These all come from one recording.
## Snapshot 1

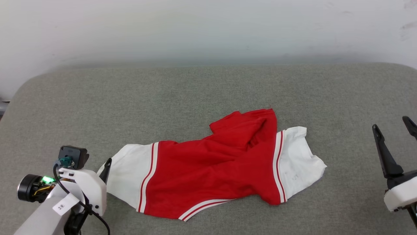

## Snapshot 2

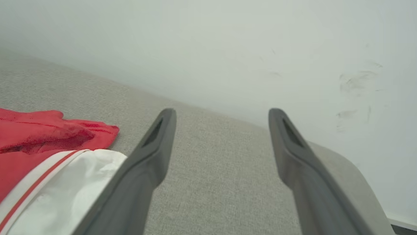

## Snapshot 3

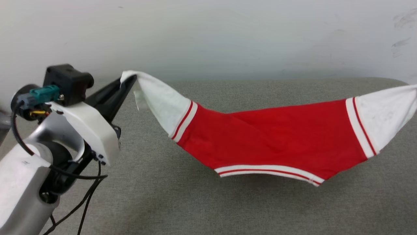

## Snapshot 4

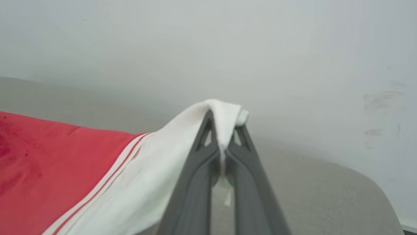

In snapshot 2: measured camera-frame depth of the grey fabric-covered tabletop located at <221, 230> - 27 centimetres
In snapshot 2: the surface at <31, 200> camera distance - 22 centimetres
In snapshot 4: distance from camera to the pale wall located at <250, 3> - 52 centimetres
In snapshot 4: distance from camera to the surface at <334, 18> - 48 centimetres
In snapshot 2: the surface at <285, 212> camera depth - 32 centimetres
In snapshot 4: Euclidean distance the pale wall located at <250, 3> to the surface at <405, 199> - 71 centimetres
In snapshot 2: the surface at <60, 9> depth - 60 centimetres
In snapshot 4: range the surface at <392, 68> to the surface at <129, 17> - 67 centimetres
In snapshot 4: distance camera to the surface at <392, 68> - 50 centimetres
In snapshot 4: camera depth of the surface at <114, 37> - 68 centimetres
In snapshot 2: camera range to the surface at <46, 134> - 28 centimetres
